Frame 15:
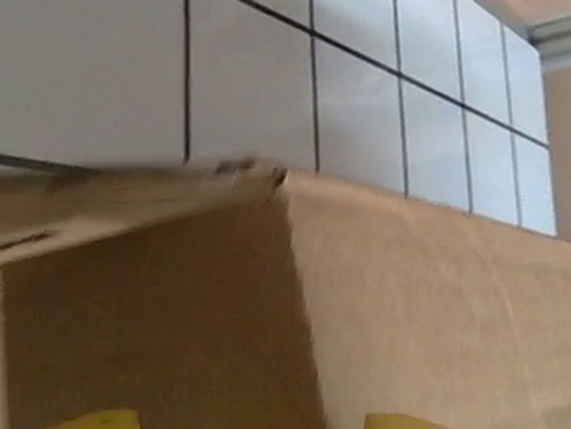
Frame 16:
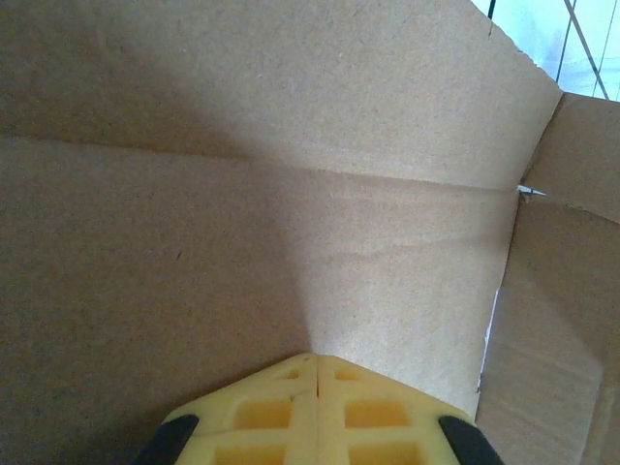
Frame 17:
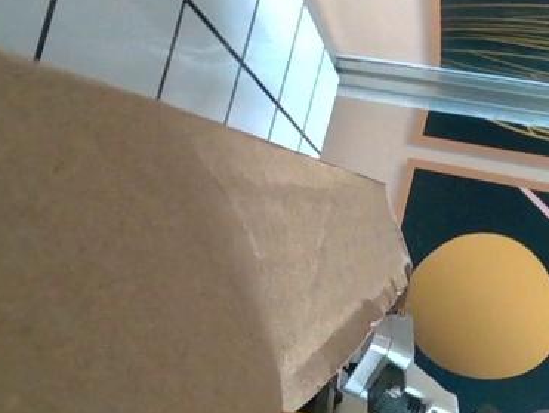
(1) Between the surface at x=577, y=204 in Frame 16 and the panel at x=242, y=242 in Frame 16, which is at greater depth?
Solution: surface at x=577, y=204 in Frame 16
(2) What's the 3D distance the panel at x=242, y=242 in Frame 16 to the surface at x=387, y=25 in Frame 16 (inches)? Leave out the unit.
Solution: 2.5
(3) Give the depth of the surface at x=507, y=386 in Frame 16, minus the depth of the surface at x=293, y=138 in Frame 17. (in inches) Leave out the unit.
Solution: -15.2
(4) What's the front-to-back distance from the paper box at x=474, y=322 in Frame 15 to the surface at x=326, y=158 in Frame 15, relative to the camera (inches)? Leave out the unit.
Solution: 10.1
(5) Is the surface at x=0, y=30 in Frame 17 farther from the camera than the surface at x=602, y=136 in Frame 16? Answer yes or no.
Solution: Yes
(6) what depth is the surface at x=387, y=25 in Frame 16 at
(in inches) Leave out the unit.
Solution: 3.6
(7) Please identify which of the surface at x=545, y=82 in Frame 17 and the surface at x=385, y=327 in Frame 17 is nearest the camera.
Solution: surface at x=385, y=327 in Frame 17
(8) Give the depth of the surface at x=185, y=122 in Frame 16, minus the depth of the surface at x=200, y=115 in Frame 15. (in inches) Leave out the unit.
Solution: -10.6
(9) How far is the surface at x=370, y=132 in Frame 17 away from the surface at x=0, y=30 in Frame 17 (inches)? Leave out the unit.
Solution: 23.9
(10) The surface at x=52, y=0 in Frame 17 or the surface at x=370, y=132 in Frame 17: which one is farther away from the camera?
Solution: surface at x=370, y=132 in Frame 17
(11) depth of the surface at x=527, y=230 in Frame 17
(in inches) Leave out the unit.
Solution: 28.1
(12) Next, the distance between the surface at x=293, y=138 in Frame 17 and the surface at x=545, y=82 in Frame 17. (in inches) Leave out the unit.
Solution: 12.6
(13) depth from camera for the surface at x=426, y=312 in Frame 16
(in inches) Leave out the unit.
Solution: 5.7
